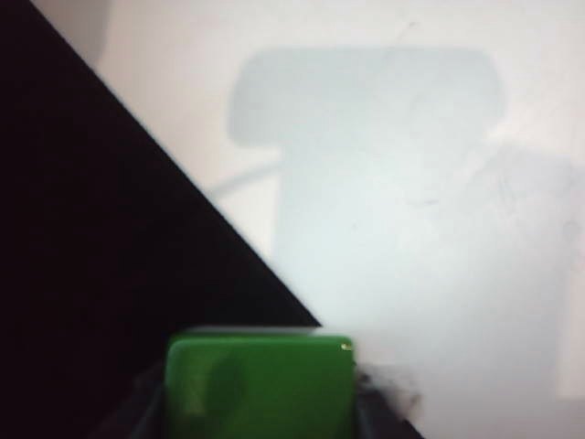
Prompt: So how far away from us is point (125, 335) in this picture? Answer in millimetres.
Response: 120 mm

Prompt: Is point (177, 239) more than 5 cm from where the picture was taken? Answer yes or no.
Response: Yes

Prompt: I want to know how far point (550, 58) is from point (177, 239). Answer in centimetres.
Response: 12.7 cm

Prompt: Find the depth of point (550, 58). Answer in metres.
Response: 0.129 m

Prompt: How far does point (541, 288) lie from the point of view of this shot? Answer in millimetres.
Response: 120 mm

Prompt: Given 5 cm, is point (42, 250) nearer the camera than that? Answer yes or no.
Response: No

